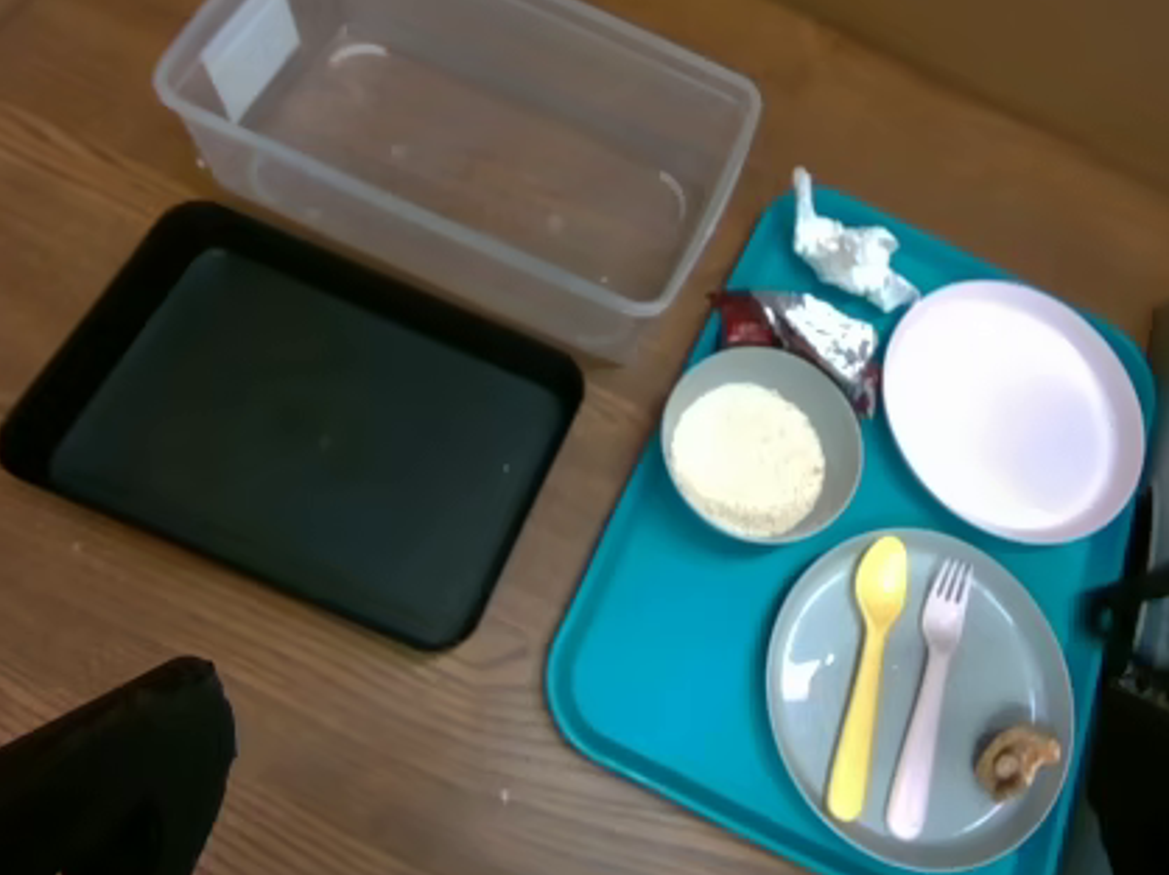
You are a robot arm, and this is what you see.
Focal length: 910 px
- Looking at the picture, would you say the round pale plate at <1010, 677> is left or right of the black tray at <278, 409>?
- Right.
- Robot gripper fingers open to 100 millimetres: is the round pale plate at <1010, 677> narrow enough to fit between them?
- No.
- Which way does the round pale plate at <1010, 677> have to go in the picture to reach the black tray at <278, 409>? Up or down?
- Up.
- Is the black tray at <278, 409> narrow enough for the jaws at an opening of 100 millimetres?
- No.
